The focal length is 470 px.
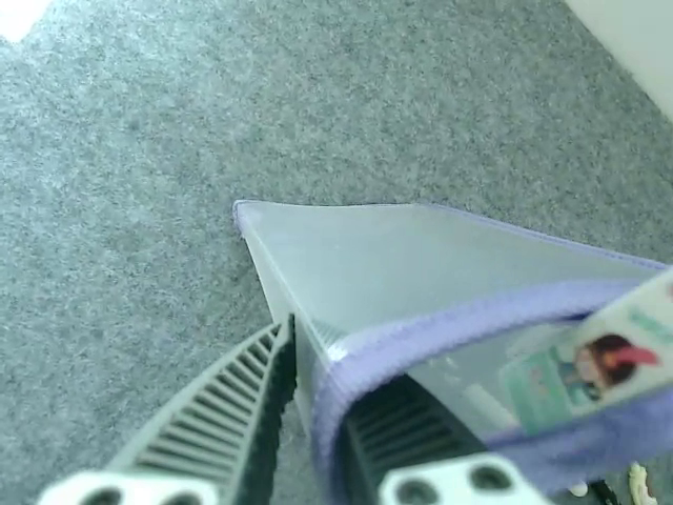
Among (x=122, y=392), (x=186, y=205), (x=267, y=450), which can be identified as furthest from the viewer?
(x=186, y=205)

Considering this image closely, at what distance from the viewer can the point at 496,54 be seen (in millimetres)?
362

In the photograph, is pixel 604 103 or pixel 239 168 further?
pixel 604 103

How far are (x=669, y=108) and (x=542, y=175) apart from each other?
0.154m

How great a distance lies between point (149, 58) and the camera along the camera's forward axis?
11.10 inches

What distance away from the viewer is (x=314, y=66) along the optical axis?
1.032 ft

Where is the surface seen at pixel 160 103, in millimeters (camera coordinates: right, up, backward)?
(-102, 88, -279)

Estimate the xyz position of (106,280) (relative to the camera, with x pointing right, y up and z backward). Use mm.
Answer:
(-122, -14, -255)

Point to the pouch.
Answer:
(421, 263)

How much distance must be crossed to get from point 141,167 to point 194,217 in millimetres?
40

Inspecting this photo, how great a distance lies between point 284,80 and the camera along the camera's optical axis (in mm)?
306

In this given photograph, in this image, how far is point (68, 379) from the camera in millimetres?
242

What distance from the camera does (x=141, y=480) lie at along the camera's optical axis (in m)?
0.073

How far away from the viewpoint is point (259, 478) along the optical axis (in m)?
0.087

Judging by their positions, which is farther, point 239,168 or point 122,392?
point 239,168

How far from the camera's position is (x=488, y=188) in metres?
0.339
